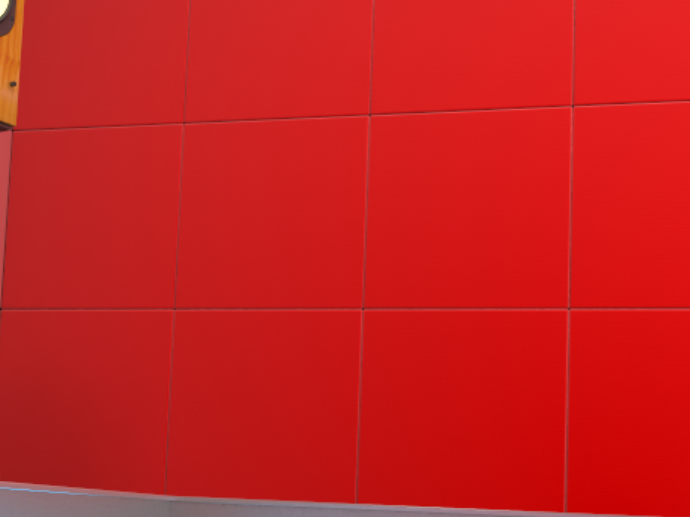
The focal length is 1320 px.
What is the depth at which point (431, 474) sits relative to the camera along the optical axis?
10.5ft

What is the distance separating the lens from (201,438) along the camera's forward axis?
3345mm

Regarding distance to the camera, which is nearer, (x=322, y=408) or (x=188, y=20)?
(x=322, y=408)

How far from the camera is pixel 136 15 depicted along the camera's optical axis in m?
3.62

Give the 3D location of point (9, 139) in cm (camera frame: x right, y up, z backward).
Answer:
(-92, 33, -361)

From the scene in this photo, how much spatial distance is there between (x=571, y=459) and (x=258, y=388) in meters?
0.79

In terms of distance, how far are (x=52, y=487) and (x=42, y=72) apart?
1.92 metres

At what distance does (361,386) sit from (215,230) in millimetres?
568

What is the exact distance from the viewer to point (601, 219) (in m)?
3.26

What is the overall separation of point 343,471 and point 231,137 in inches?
36.3

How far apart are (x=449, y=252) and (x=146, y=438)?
0.91 m

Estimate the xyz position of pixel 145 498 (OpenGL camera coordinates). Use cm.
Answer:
(-36, -44, -237)

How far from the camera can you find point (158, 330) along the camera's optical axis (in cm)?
343

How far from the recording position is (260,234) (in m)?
3.42

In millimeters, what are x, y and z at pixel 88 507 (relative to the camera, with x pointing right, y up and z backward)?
(-418, -406, -2110)

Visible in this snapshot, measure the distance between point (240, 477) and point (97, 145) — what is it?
0.99 meters

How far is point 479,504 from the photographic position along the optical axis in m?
3.18

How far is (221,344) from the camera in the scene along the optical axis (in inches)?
133

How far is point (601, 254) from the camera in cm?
324

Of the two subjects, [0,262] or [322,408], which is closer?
[322,408]
